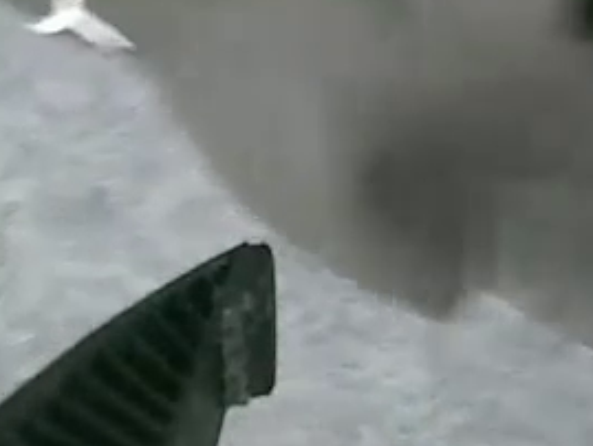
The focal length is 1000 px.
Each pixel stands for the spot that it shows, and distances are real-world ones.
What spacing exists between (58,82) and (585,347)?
13.9 centimetres

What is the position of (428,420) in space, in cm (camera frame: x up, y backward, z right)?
(-4.9, -25.9, 3.3)

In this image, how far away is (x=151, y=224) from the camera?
23.2cm

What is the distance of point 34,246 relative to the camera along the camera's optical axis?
0.23 metres

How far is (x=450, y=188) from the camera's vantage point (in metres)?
0.22

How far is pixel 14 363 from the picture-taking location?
253 millimetres

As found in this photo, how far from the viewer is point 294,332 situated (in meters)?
0.25

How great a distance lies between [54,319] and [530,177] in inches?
4.63

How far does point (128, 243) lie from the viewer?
235 millimetres

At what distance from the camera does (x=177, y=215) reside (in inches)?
9.07

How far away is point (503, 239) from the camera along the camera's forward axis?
0.23 meters

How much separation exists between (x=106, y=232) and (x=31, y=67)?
4.3 centimetres

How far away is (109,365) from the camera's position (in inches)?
4.38

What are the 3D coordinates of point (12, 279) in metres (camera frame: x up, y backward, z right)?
(-0.013, -0.240, -0.067)

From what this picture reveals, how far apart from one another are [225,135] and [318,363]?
7.1 centimetres

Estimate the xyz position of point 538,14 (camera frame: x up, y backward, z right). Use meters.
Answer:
(0.042, -0.198, 0.049)

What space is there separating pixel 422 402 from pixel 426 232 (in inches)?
2.20

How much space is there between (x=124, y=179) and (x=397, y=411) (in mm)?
91
